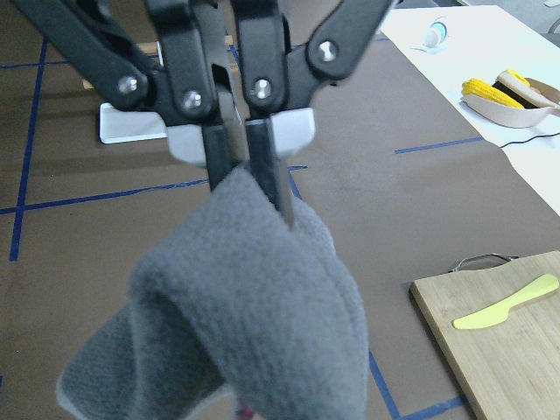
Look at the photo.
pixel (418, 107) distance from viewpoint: 82.9 centimeters
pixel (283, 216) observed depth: 13.3 centimeters
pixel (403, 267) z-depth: 55.9 centimeters
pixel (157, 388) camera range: 13.1 centimeters
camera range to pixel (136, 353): 12.9 centimeters
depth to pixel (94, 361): 14.7 centimeters
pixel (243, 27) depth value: 11.5 centimeters
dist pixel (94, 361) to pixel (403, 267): 47.6 centimeters
